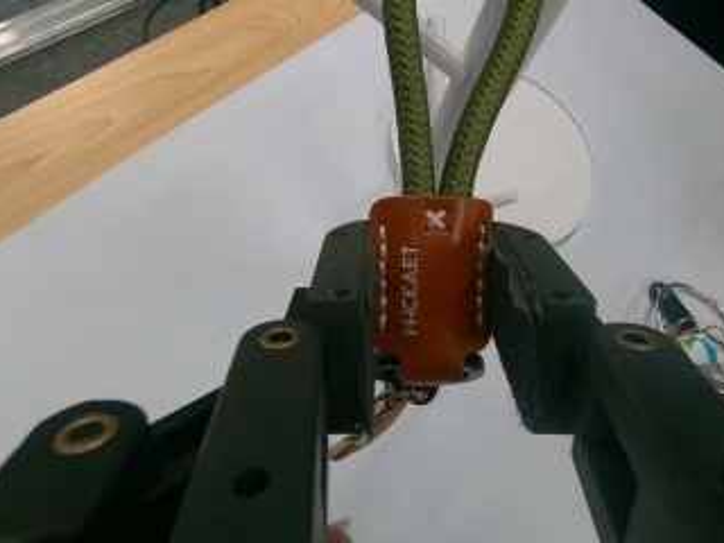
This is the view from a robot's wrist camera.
the brown leather tag near (431, 290) or the spot at pixel (96, 177) farther away ... the spot at pixel (96, 177)
the spot at pixel (222, 93) camera depth ... 387 mm
closest between the spot at pixel (170, 458) and the spot at pixel (143, 245) ... the spot at pixel (170, 458)
viewer distance to the spot at pixel (347, 519) ... 271 mm
measured depth of the spot at pixel (433, 231) ... 106 mm
